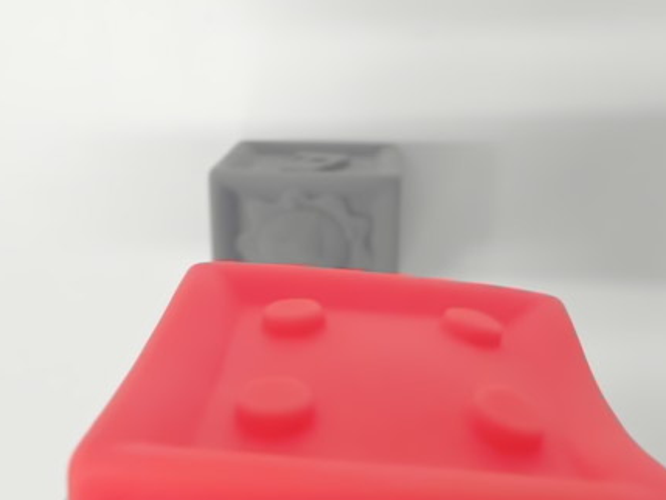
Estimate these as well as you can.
**Question:** How far away from the viewer does the spot at column 523, row 176 sit? I need it in centimetres. A rough figure will do. Use a full sentence.
**Answer:** The distance between the lens and the spot at column 523, row 176 is 27 cm.

**Question:** Going by depth from the camera, is the spot at column 388, row 258 the nearer one relative to the spot at column 86, row 491? (yes/no)
**Answer:** no

**Question:** depth of the spot at column 429, row 90
I need it in centimetres. A rough figure will do. Use a full sentence.
**Answer:** Along the camera's viewing axis, the spot at column 429, row 90 is 26 cm out.

**Question:** Find the distance between the spot at column 593, row 272 and the camera. I need it in centimetres. A rough figure will do. Use a full sentence.
**Answer:** The camera sees the spot at column 593, row 272 at a depth of 27 cm.

**Question:** Checking: how far is the spot at column 409, row 28 from my camera right now? I need it in centimetres. A rough figure will do. Use a full sentence.
**Answer:** The spot at column 409, row 28 lies at roughly 26 cm from the camera.

**Question:** Say the depth of the spot at column 447, row 204. I need it in centimetres. A rough figure will do. Use a full sentence.
**Answer:** The camera is separated from the spot at column 447, row 204 by 27 cm.

**Question:** If you measured straight from the spot at column 593, row 272 to the spot at column 429, row 90 with a ruler, what would you get? I need it in centimetres. A rough figure will do. Use a full sentence.
**Answer:** distance from the spot at column 593, row 272 to the spot at column 429, row 90 is roughly 9 cm

